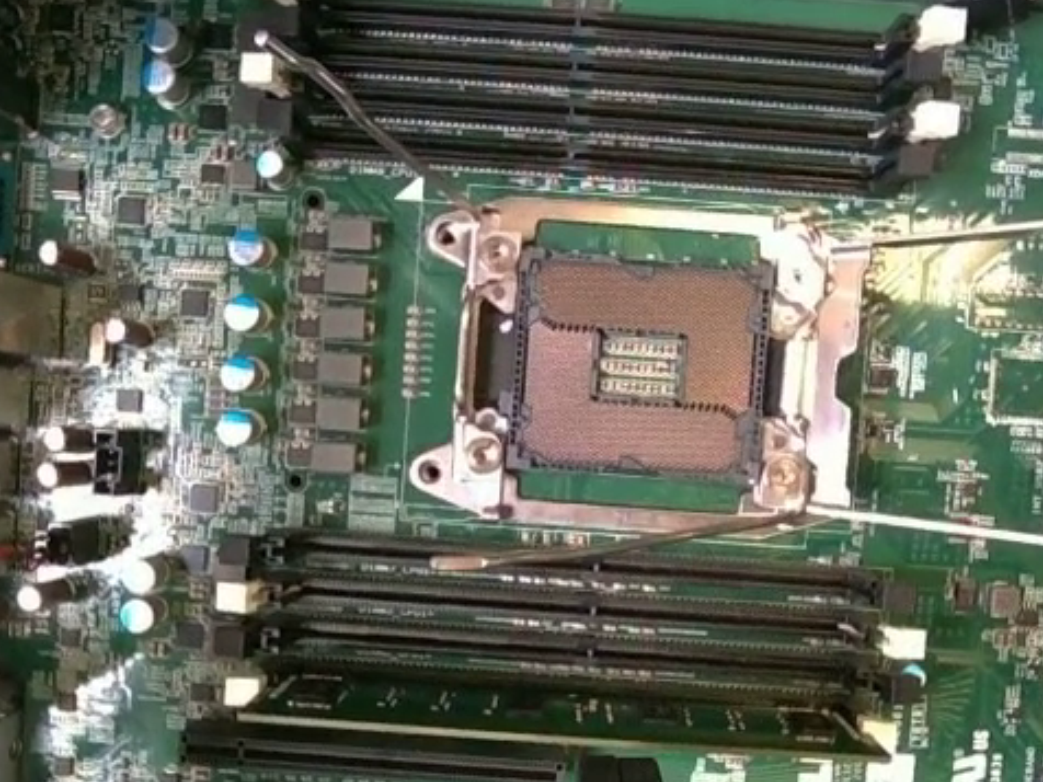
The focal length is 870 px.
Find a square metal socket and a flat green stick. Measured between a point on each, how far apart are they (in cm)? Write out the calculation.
Square metal socket: at (632, 373), depth ≈ 20.4 cm
Flat green stick: at (575, 697), depth ≈ 20.0 cm
Offset across the image ≈ 7.7 cm
Depth offset = 20.4 - 20.0 = 0.4 cm
Straight-line distance = sqrt(offset across the image^2 + depth offset^2) = sqrt(7.7^2 + 0.4^2) = 7.7 cm
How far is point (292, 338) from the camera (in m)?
0.205
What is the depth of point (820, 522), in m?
0.204
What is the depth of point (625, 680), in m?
0.206
